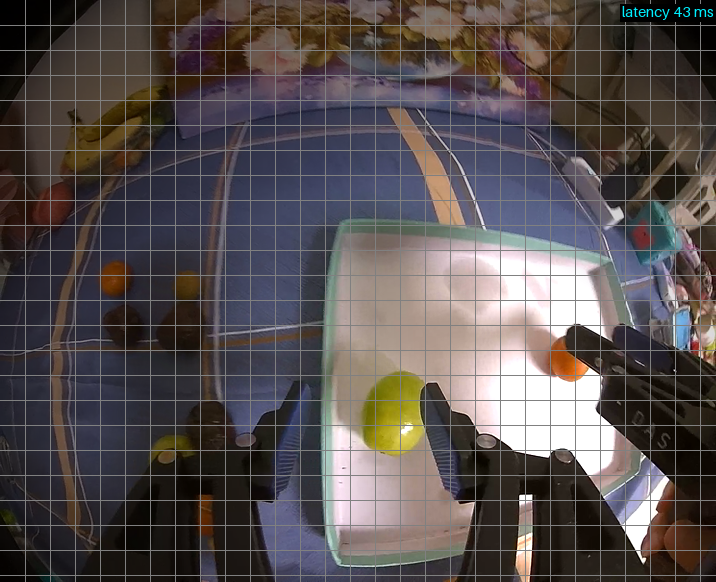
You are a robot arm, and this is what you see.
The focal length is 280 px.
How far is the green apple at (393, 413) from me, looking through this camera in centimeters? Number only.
13.9
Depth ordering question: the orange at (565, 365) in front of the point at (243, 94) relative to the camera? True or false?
True
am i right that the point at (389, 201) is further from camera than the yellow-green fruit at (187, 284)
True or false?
True
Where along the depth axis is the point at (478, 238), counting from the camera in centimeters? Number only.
20.0
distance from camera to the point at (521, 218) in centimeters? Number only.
23.6
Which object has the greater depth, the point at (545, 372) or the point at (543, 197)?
point at (543, 197)
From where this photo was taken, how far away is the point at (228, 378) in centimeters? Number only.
17.3
